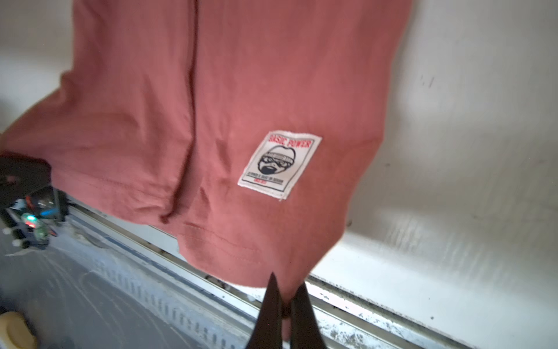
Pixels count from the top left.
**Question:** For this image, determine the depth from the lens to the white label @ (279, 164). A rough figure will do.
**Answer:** 11cm

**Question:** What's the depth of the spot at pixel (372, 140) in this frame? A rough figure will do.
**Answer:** 11cm

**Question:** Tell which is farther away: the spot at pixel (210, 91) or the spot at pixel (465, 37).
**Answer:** the spot at pixel (210, 91)

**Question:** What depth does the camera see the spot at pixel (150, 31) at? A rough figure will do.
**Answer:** 14cm

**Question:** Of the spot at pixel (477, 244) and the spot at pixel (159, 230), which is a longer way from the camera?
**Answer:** the spot at pixel (159, 230)

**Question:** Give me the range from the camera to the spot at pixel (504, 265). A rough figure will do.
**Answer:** 11cm

